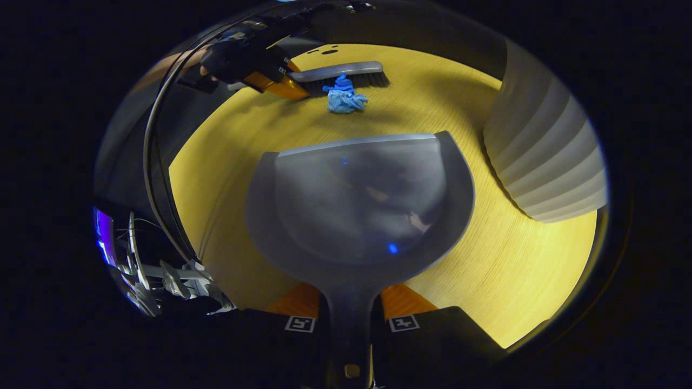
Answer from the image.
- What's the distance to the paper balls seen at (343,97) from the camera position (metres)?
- 0.184 m.
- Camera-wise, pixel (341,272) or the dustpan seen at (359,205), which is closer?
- Pixel (341,272).
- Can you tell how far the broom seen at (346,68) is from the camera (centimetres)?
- 17.3 cm.
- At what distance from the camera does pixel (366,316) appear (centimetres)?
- 7.8 cm.
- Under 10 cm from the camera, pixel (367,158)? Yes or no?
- No.
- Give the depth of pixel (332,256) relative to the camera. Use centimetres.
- 14.4 cm.
